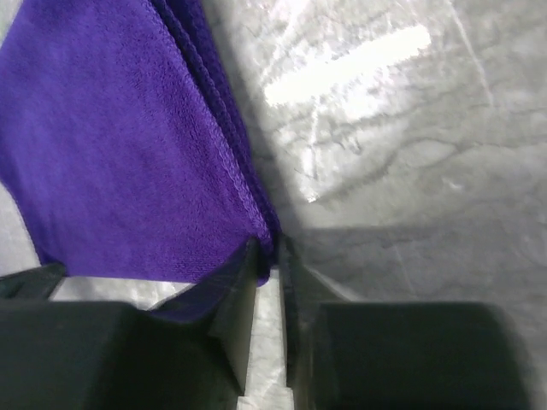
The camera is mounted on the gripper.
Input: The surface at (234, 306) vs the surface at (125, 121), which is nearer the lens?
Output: surface at (234, 306)
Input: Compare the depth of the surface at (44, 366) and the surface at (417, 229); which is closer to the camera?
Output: surface at (44, 366)
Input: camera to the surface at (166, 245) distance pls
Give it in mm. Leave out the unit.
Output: 196
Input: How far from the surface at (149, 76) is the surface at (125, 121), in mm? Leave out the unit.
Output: 37
